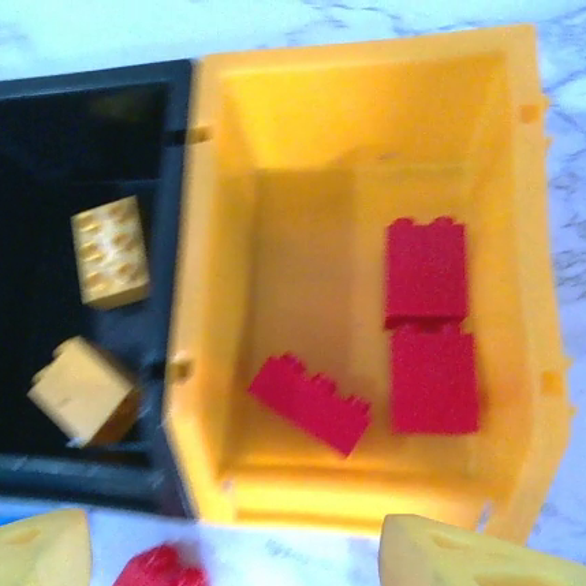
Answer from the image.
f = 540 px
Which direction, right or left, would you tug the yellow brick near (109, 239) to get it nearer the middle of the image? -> Right
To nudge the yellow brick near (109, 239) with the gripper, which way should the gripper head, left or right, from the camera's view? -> Left
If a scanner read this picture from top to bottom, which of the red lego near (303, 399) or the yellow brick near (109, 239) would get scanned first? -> The yellow brick
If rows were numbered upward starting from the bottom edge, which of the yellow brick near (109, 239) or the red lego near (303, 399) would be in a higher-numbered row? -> The yellow brick
